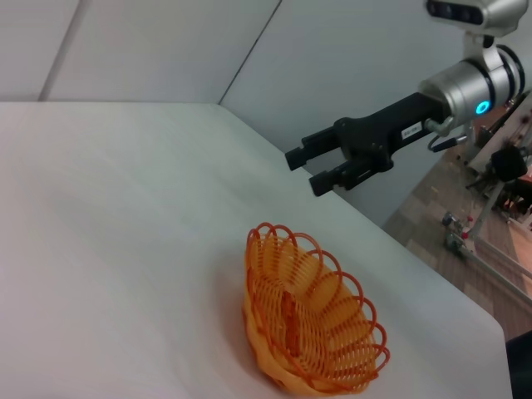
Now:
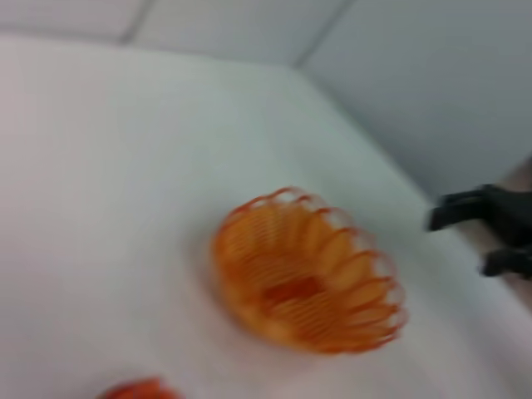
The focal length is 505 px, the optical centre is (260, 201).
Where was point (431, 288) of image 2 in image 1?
[374, 287]
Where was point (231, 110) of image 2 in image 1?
[155, 152]
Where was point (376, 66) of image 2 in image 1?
[290, 95]
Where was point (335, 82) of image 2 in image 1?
[255, 115]
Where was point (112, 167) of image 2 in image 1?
[37, 217]
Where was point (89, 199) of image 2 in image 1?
[15, 250]
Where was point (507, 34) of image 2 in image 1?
[399, 47]
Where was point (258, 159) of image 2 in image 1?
[187, 192]
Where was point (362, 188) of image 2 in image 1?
[294, 206]
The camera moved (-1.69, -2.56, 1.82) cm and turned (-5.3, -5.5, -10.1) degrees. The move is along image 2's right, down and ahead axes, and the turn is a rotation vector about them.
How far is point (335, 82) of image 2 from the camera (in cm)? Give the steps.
Match in image 1: (255, 115)
Lens distortion: small
Without the rotation = (255, 115) rotated by (5.3, 5.5, 10.1) degrees = (324, 70)
Disparity in y = 70 − 82 = -12 px
Pixels from centre = 70 − 201 = -131 px
Depth = (focal length × move down − pixels from centre × move ahead) / disparity = (505 × (-2.56) − (-131) × 1.82) / (-12) = (-1292.8 − (-238.42)) / (-12) = -1054.38 / (-12) = 87.9 cm
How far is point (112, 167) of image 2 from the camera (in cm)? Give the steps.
Match in image 1: (37, 217)
Lens distortion: small
Without the rotation = (37, 217) rotated by (5.3, 5.5, 10.1) degrees = (96, 137)
Disparity in y = 137 − 167 = -30 px
Pixels from centre = 137 − 201 = -64 px
Depth = (focal length × move down − pixels from centre × move ahead) / disparity = (505 × (-2.56) − (-64) × 1.82) / (-30) = (-1292.8 − (-116.48)) / (-30) = -1176.32 / (-30) = 39.2 cm
